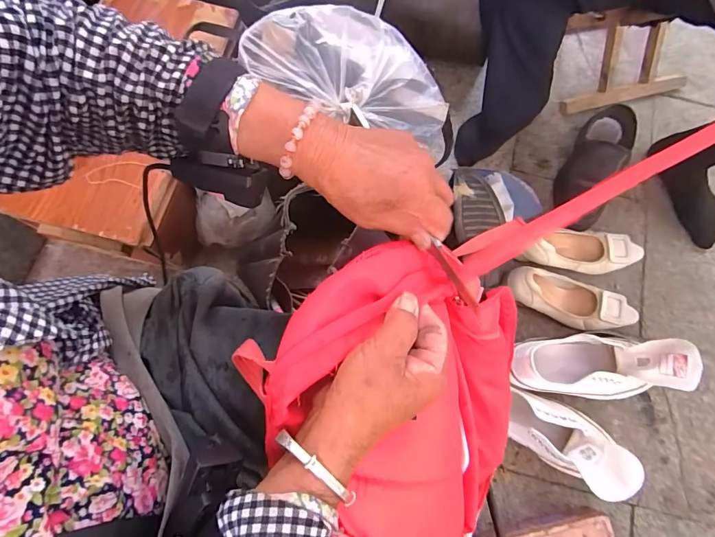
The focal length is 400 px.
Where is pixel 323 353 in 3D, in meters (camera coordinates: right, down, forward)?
(-0.022, 0.055, 0.262)

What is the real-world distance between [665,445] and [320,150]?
80.8 cm

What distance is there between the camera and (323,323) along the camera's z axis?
0.269 m

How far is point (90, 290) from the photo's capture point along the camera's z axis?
338 mm

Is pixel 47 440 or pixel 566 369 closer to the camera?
pixel 47 440

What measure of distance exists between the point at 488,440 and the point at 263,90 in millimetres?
470

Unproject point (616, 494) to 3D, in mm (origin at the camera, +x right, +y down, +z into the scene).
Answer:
(370, 322, 572)

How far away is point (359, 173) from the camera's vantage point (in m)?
0.272

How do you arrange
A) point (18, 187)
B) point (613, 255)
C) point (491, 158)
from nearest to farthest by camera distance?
1. point (18, 187)
2. point (613, 255)
3. point (491, 158)

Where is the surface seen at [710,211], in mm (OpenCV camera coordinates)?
(673, -109, 764)

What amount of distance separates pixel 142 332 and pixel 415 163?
258 mm

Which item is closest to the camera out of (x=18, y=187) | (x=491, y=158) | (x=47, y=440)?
(x=47, y=440)

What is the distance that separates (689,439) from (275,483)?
0.808 metres

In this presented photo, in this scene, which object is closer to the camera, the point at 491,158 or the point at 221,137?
the point at 221,137

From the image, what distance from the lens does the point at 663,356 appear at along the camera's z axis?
0.630m

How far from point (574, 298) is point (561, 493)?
1.101ft

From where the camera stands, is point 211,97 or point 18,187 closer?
point 211,97

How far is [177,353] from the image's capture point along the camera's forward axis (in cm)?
33.3

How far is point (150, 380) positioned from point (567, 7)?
0.638 metres

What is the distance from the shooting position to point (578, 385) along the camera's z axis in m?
0.631

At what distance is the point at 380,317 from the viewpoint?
0.281m

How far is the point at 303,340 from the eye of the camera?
0.870 ft

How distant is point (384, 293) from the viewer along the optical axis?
284 mm
